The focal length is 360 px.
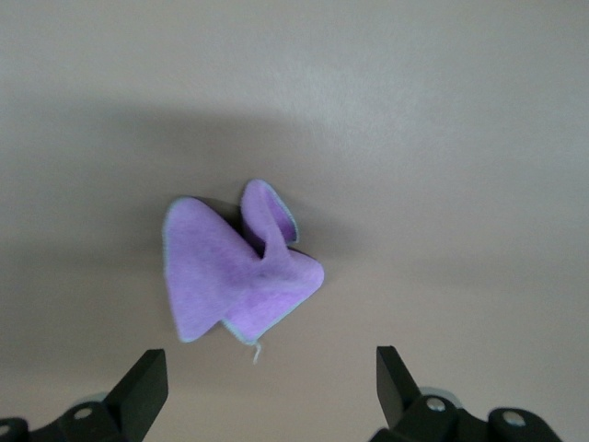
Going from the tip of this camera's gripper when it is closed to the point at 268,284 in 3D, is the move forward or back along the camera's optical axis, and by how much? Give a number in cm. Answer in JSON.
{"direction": "forward", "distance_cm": 13.9}

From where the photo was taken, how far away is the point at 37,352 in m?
0.34

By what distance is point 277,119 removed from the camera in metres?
0.29

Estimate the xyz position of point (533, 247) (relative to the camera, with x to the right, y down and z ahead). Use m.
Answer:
(0.226, 0.024, 0.337)

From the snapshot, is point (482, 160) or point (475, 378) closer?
point (482, 160)

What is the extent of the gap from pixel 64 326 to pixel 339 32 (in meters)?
0.36

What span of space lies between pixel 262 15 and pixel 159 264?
227mm

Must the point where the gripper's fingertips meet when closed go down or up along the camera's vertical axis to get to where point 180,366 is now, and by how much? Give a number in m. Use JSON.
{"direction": "down", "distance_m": 0.085}

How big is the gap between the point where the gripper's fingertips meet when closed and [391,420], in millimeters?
61

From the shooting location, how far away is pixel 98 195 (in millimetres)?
303

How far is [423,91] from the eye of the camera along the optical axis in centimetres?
29.1

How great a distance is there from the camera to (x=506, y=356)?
1.225ft

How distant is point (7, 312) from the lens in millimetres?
330

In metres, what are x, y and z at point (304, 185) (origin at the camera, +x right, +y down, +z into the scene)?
(0.006, -0.032, 0.310)

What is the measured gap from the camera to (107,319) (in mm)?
338

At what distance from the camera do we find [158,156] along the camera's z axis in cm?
29.6

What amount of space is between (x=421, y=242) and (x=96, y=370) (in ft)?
1.12

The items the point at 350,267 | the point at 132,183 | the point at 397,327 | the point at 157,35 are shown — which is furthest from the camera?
the point at 397,327

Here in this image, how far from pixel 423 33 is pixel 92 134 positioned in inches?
10.93

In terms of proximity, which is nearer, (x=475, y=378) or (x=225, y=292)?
(x=225, y=292)

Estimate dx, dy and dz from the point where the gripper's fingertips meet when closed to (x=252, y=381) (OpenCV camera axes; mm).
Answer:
(-35, 105, 202)

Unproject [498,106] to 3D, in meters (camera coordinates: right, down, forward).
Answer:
(0.170, -0.098, 0.297)

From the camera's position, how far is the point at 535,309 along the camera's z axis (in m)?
0.36

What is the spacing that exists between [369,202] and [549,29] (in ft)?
0.64

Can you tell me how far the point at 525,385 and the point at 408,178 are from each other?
27.5 centimetres

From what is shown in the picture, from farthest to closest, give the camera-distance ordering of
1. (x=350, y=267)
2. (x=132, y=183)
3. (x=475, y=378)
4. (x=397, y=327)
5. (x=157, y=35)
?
(x=475, y=378)
(x=397, y=327)
(x=350, y=267)
(x=132, y=183)
(x=157, y=35)

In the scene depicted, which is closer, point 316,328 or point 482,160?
point 482,160
